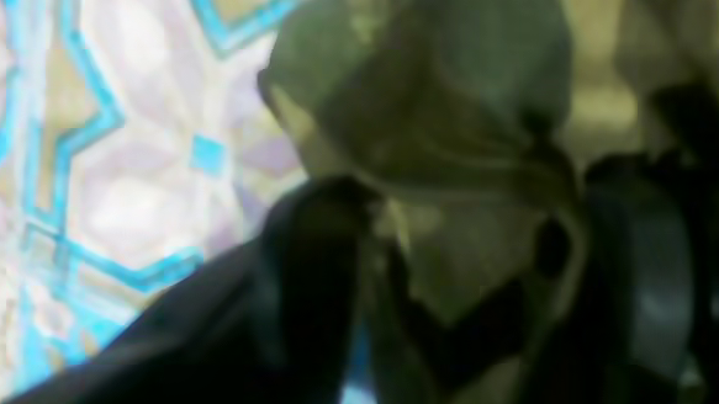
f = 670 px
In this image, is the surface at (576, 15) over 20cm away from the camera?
No
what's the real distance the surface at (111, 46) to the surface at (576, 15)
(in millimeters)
My estimate is 96mm.
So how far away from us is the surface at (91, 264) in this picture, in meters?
Approximately 0.167m.
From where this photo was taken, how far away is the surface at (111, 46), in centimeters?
That's 15.0cm.
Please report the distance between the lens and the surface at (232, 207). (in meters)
Close to 0.147m.
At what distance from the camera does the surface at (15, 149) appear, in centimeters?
Close to 16.8cm.
